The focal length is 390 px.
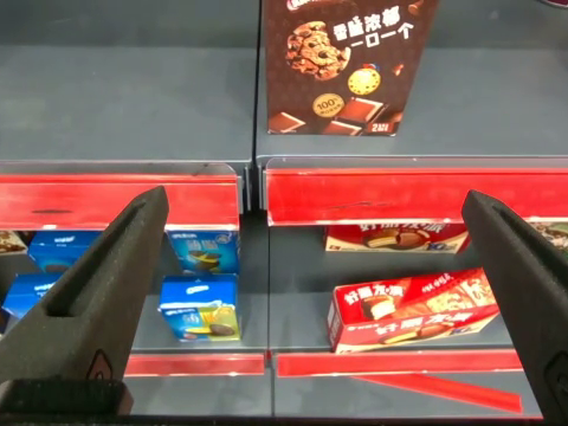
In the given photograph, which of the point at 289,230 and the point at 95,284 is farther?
the point at 289,230

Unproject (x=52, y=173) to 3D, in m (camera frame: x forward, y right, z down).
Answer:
(0.262, -0.156, -0.027)

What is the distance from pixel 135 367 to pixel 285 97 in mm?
488

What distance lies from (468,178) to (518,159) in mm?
39

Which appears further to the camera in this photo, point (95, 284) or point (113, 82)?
point (113, 82)

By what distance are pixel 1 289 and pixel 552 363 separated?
0.716 meters

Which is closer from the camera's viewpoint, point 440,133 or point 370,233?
point 440,133

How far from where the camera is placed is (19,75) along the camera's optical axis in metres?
0.318

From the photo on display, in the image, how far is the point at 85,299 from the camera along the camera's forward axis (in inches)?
3.22

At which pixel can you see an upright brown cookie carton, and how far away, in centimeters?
(339, 66), 23.1 centimeters

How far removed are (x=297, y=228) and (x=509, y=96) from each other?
1.414 feet

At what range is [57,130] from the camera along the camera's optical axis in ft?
0.916

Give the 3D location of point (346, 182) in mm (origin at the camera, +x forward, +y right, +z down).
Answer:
(264, 42, -21)

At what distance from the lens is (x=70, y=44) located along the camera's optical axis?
34.5cm

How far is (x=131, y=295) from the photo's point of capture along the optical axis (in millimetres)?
96

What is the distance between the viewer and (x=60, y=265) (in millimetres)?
563

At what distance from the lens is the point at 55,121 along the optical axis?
11.23 inches

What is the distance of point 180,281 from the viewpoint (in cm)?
50.5
